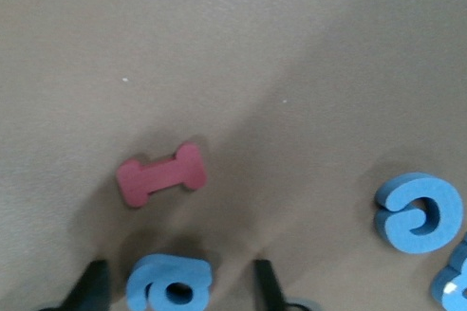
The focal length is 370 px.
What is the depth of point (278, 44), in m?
0.138
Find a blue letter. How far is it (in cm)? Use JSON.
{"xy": [170, 285], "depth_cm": 15.2}
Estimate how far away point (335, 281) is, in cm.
15.5
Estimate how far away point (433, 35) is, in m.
0.138
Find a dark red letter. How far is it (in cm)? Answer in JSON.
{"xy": [160, 174], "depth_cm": 13.7}
